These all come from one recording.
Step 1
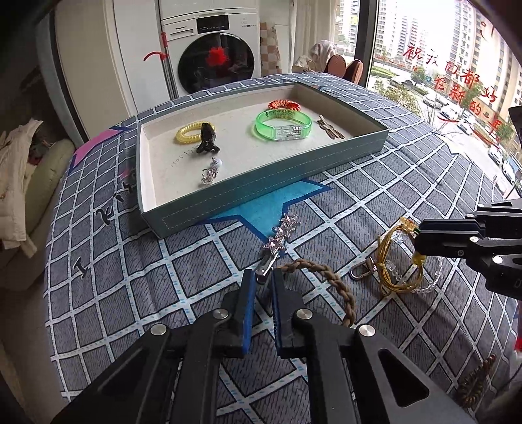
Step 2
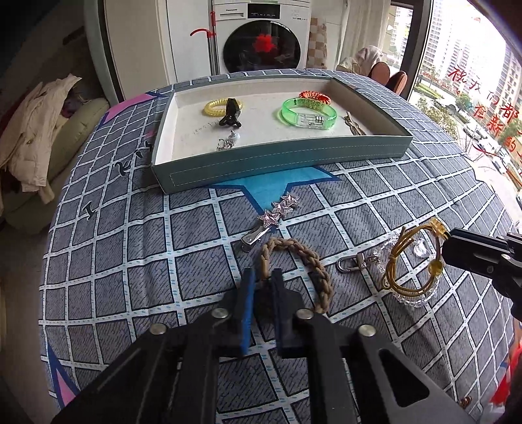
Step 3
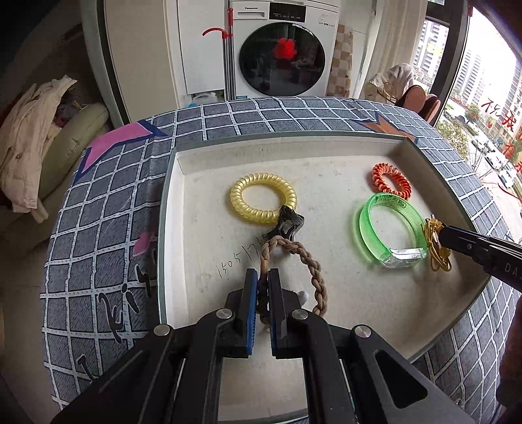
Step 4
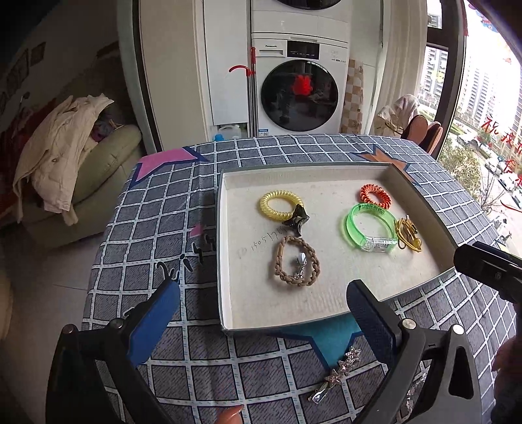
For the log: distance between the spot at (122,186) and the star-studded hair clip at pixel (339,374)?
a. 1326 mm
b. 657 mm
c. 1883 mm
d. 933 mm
d. 933 mm
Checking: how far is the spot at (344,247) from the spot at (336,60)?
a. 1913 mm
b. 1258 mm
b. 1258 mm
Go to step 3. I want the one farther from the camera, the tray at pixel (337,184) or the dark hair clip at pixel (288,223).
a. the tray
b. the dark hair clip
a. the tray
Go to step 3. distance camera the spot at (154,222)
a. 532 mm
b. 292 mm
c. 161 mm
c. 161 mm
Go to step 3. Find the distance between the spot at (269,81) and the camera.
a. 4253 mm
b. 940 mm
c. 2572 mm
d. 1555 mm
b. 940 mm
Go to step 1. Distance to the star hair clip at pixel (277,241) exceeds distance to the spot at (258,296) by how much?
23 mm.
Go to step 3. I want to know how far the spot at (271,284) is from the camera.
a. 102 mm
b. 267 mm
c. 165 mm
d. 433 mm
a. 102 mm
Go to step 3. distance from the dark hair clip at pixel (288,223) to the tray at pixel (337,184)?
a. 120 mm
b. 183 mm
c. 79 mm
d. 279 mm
c. 79 mm
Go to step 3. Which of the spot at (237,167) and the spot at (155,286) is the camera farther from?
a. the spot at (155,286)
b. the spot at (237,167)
b. the spot at (237,167)
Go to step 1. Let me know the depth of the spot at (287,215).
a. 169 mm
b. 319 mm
a. 169 mm
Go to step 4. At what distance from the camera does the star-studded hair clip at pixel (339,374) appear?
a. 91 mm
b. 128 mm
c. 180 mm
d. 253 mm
b. 128 mm
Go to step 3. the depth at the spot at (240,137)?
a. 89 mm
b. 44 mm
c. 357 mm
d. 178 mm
d. 178 mm
